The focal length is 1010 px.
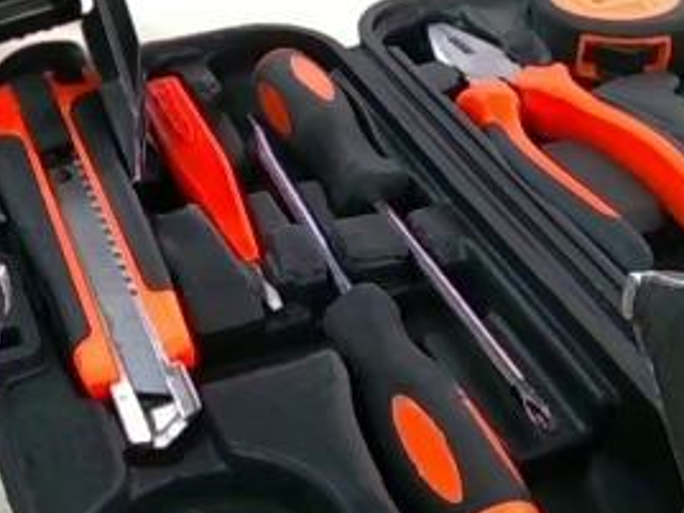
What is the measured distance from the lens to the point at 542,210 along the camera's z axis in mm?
281

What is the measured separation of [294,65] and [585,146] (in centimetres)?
9.8

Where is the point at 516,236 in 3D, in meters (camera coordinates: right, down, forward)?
(0.046, -0.006, 0.274)

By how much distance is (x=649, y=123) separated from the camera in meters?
0.33

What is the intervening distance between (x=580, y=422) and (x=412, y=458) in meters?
0.04

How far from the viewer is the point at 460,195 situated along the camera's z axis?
0.29 m

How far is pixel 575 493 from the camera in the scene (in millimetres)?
232

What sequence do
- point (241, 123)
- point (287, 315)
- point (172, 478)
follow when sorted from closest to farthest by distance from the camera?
point (172, 478) → point (287, 315) → point (241, 123)

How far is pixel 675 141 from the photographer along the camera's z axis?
0.31 m

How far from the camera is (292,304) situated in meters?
0.27

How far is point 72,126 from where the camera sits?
0.981 feet

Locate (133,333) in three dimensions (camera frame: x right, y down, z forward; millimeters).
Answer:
(-51, 19, 246)

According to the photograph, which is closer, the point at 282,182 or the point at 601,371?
the point at 601,371

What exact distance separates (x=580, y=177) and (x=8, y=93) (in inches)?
6.90

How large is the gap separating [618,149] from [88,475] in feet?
0.62

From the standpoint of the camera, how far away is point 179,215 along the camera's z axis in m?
0.29

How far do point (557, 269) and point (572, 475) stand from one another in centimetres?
5.7

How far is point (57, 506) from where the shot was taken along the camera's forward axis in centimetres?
20.8

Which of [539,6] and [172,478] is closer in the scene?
[172,478]

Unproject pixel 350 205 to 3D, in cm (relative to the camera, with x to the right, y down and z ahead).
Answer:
(0.2, -1.5, 29.7)

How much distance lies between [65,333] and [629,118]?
0.597ft

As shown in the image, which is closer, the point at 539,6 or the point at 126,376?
the point at 126,376

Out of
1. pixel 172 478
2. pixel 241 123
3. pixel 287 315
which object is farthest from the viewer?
pixel 241 123
